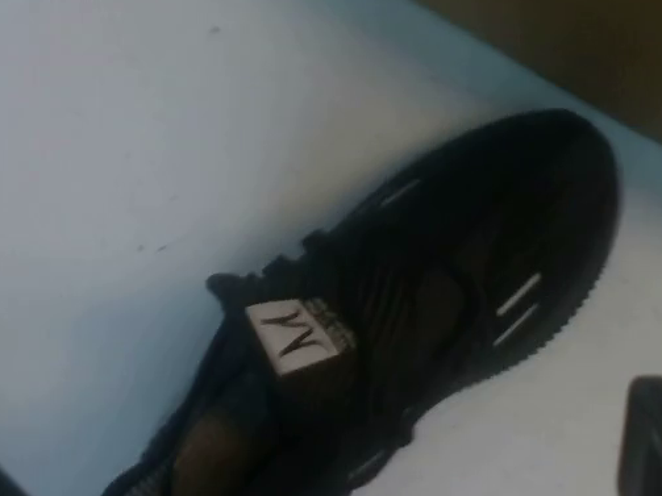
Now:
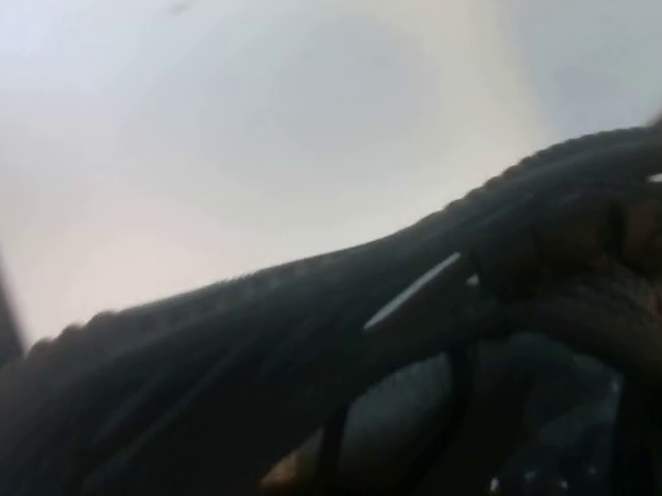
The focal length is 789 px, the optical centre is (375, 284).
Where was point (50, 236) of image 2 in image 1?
out of view
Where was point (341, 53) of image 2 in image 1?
out of view
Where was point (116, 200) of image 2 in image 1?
out of view
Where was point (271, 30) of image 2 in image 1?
out of view
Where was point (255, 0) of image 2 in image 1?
out of view
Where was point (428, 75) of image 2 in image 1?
out of view
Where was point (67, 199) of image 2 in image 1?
out of view
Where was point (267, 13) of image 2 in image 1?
out of view
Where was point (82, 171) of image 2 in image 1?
out of view
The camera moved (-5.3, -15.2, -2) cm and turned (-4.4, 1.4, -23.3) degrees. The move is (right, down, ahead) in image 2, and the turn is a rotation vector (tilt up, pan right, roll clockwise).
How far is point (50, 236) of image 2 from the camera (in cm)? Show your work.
Match in image 1: out of view, so can't triangulate
Estimated depth ~ 41.3 cm
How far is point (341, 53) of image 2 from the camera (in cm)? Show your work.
Match in image 1: out of view, so can't triangulate
Estimated depth ~ 43.2 cm
